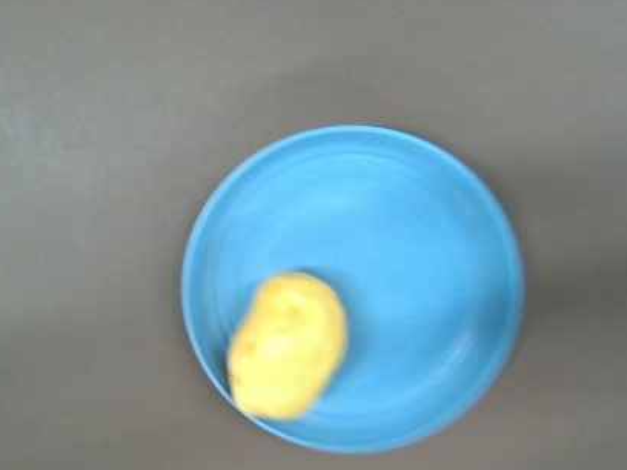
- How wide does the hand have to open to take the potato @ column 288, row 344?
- 0.061 metres.
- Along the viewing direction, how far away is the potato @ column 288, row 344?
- 0.333 metres.
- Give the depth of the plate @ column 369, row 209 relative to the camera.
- 0.357 metres.
